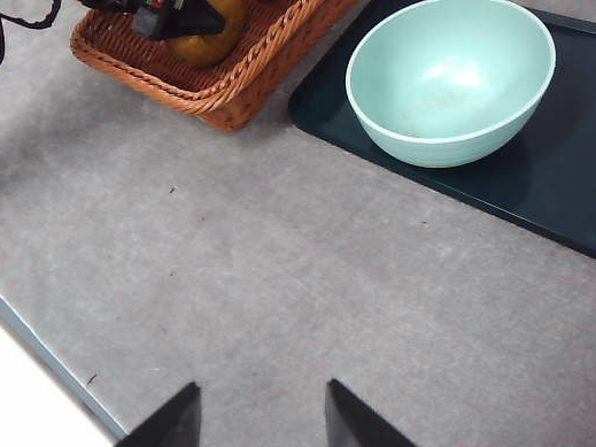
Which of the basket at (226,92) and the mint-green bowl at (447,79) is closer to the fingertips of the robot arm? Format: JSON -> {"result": "basket"}
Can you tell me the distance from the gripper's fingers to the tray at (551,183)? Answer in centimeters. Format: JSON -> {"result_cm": 28.0}
